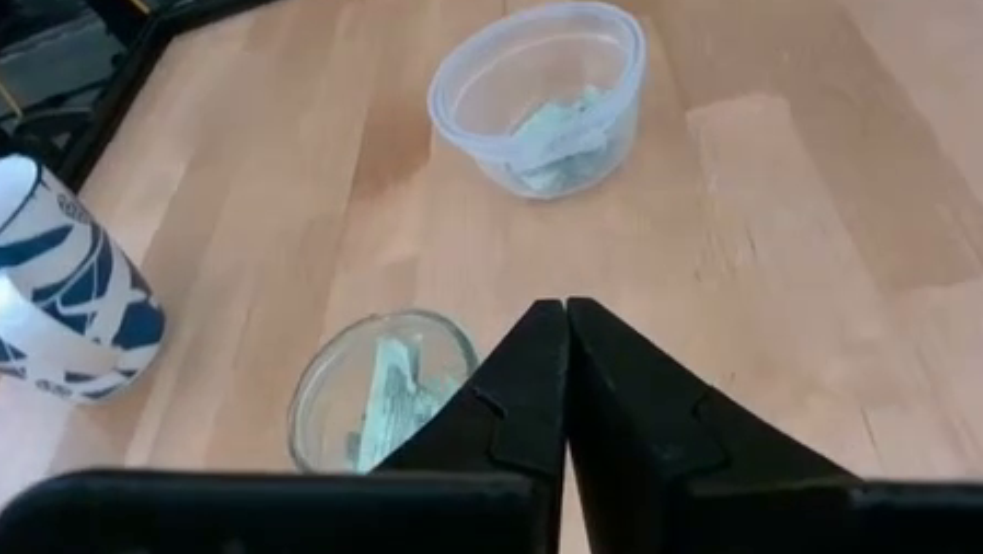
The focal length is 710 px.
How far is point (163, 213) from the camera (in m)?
0.455
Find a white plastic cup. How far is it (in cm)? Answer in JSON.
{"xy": [539, 97], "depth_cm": 37.2}
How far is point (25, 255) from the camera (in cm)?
29.3
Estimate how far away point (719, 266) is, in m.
0.284
